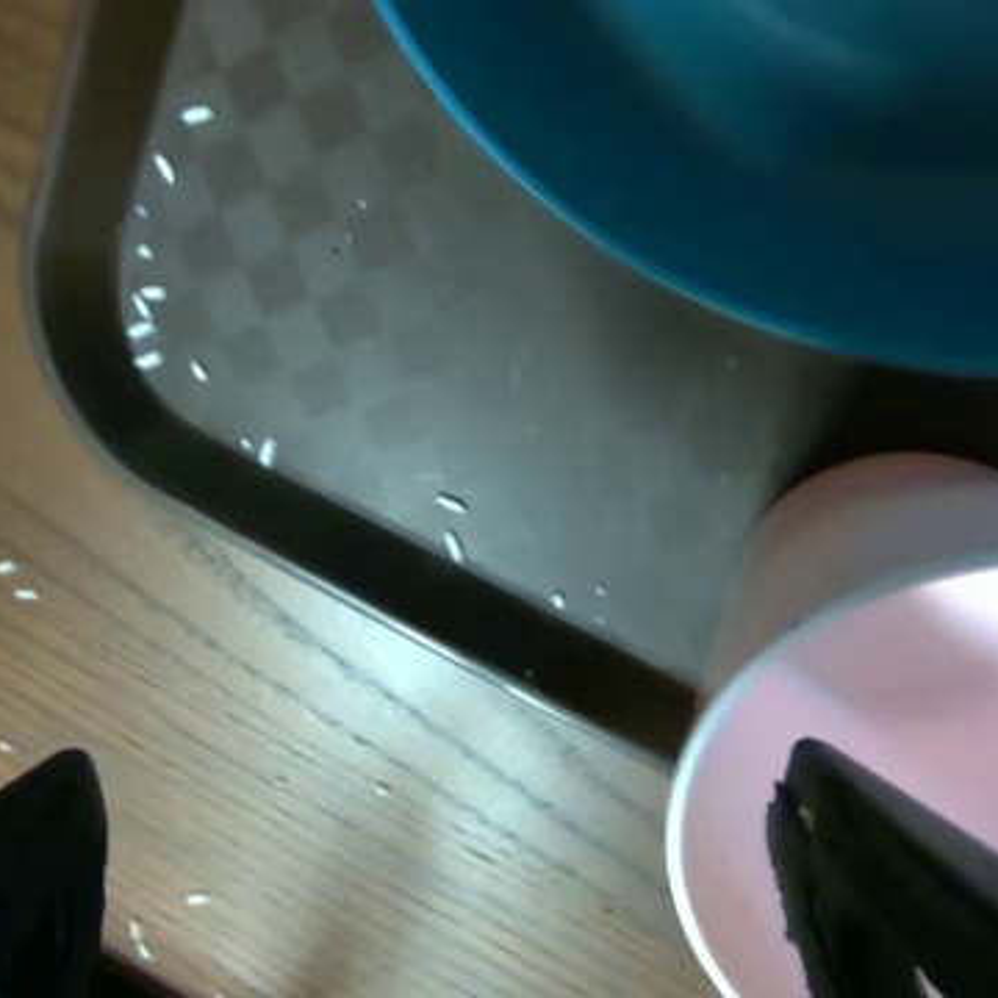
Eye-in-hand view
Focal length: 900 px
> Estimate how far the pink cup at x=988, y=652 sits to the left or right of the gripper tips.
106 mm right.
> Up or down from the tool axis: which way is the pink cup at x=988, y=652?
Down.
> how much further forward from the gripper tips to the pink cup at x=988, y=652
70 mm.
